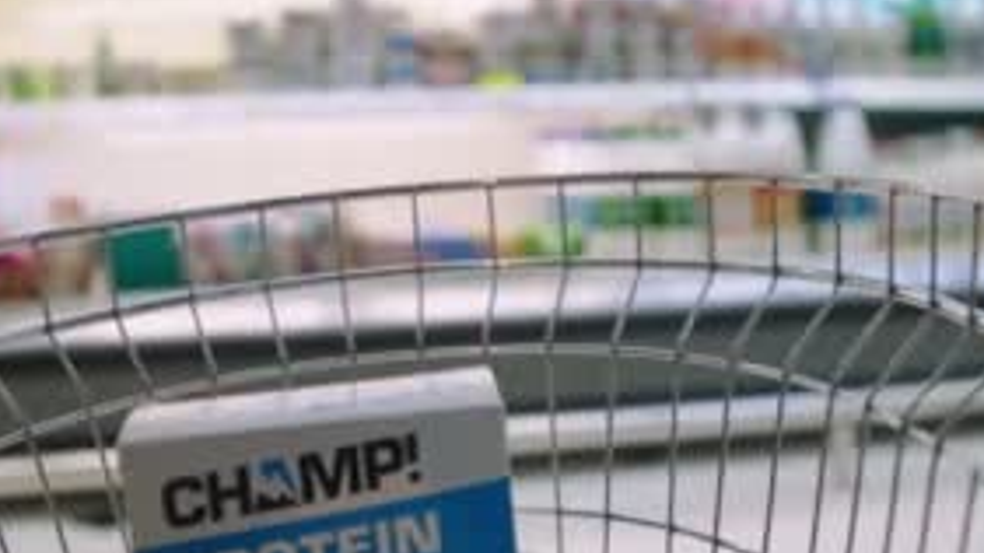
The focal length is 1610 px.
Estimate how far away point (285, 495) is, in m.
0.568
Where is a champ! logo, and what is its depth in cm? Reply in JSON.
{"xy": [288, 481], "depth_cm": 56.8}
